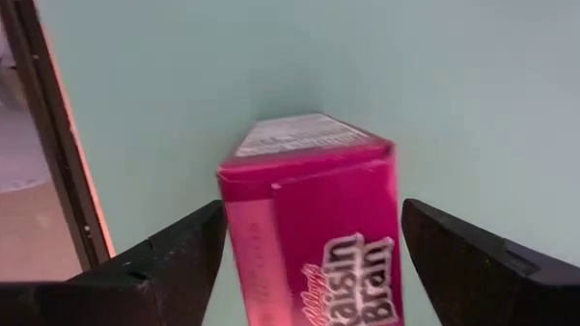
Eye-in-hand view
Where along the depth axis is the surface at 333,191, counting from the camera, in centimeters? 8.1 cm
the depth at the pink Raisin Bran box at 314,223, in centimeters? 8.2 cm
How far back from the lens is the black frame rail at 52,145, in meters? 0.200 m
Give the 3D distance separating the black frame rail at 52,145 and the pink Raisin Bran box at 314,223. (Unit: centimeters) 19.4 cm
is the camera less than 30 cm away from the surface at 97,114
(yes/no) yes
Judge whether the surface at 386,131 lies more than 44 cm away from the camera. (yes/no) no
